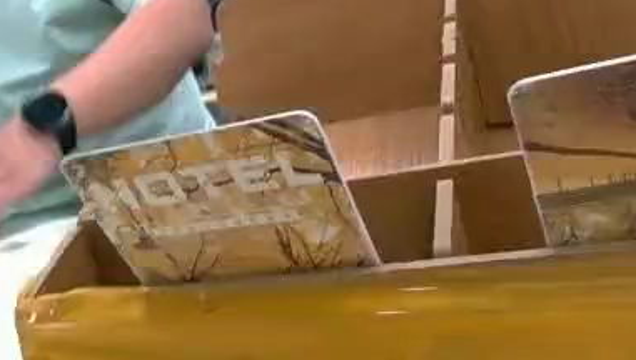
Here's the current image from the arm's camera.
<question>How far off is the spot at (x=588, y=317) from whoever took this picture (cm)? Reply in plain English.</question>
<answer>The camera is separated from the spot at (x=588, y=317) by 13.3 cm.</answer>
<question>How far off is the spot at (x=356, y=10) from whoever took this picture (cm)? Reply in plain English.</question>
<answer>The camera is separated from the spot at (x=356, y=10) by 28.4 cm.</answer>
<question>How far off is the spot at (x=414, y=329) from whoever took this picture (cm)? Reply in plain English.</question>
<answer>The camera is separated from the spot at (x=414, y=329) by 14.2 cm.</answer>
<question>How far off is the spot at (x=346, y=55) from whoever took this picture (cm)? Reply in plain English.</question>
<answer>The camera is separated from the spot at (x=346, y=55) by 28.9 cm.</answer>
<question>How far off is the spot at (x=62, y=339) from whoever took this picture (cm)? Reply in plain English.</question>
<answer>The camera is separated from the spot at (x=62, y=339) by 16.3 cm.</answer>
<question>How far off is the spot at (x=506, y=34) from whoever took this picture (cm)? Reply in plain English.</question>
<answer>The camera is separated from the spot at (x=506, y=34) by 24.9 cm.</answer>
